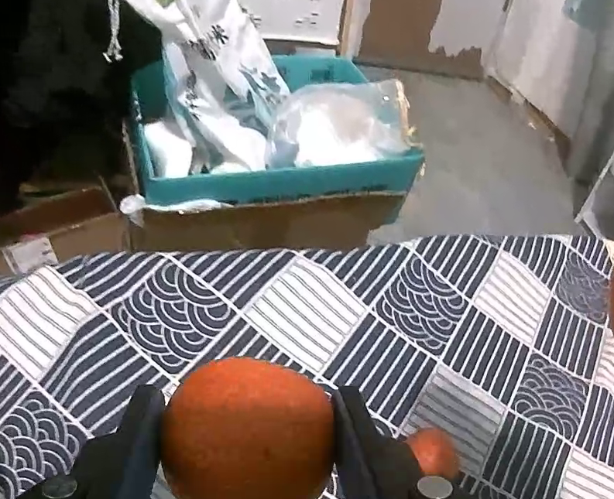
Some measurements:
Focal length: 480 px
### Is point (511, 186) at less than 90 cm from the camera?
no

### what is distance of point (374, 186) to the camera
around 59.6 cm

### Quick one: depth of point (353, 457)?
around 9.0 cm

